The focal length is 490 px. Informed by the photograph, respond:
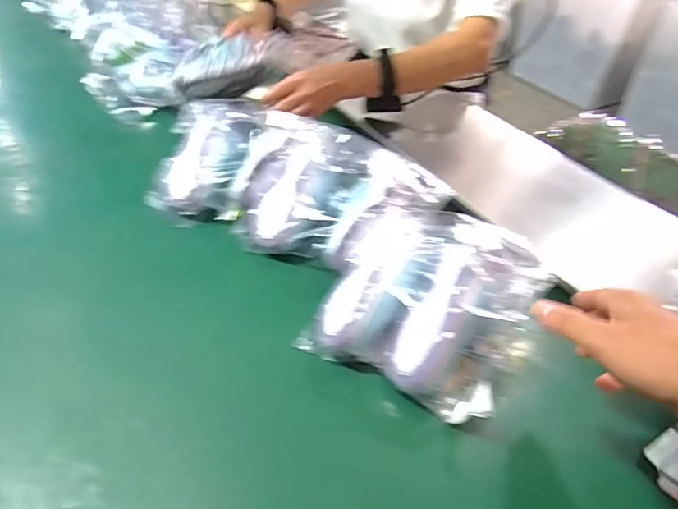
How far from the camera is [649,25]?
231.2 cm

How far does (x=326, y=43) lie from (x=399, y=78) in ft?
1.410

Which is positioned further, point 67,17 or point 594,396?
point 67,17

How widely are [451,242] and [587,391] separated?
0.189 metres

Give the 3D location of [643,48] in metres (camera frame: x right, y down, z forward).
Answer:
(1.479, -0.997, 2.367)

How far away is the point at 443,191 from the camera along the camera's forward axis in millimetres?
672

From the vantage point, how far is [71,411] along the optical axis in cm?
44.1

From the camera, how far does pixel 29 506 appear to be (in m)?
0.373

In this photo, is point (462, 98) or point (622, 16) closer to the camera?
point (462, 98)

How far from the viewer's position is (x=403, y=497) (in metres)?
0.409

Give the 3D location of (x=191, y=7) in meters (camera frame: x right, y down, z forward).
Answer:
(-0.318, -0.532, 1.053)

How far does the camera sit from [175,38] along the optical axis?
96.7 cm

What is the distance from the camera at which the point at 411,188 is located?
2.104ft

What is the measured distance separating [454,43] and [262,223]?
1.465ft

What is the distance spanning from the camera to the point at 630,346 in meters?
0.309

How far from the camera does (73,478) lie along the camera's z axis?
395mm

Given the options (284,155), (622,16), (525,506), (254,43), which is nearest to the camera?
(525,506)

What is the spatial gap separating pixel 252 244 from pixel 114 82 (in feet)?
1.714

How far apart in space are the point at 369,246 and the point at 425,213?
74 millimetres

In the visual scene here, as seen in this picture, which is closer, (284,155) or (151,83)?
(284,155)

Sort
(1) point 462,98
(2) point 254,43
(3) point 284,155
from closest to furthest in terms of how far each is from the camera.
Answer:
(3) point 284,155 < (2) point 254,43 < (1) point 462,98

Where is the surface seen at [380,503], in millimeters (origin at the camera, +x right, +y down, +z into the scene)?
(34, 206, 403)

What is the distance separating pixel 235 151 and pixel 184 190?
9.2cm
